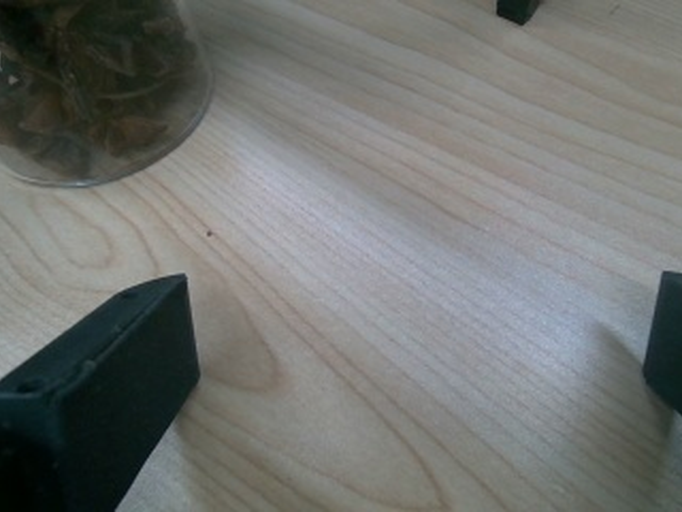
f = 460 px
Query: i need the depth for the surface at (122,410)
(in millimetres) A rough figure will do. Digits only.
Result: 64
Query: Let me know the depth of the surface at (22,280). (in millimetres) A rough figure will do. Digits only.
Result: 111
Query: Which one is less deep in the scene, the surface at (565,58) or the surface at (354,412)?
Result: surface at (354,412)
